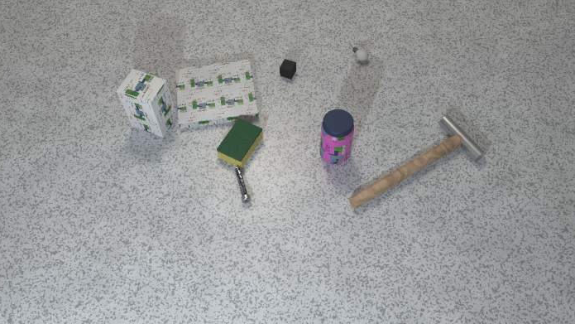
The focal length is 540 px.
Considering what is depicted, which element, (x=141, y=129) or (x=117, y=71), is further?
(x=117, y=71)

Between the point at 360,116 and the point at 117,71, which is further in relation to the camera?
the point at 117,71

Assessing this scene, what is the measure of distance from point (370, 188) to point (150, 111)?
0.456 meters

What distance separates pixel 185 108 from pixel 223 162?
0.151 m

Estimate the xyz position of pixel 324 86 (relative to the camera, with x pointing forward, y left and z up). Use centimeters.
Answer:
(120.6, -8.3, 16.7)

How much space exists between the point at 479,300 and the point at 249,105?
23.21 inches

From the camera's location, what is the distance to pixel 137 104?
1.066 m

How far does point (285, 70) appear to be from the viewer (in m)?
1.199

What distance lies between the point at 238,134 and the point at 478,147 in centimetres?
48.2

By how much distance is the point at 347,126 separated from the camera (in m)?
1.012

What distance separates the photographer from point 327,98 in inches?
46.81

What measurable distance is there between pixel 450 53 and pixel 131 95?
0.716 meters

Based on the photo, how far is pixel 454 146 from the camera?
109.5cm

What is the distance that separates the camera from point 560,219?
1.031 m

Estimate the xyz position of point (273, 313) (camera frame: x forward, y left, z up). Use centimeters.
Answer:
(94.4, 2.5, -26.5)

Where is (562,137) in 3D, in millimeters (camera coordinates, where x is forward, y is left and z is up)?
(1126, -567, 50)

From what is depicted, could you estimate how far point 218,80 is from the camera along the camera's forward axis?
3.912ft

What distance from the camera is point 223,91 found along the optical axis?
1.176 m

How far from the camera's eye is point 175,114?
1.158m

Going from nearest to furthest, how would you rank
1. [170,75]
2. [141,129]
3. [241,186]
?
[241,186] < [141,129] < [170,75]

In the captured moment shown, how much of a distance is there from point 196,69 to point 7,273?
0.562 metres

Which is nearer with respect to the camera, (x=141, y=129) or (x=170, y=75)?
(x=141, y=129)

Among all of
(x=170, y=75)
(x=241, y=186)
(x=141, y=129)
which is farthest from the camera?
(x=170, y=75)
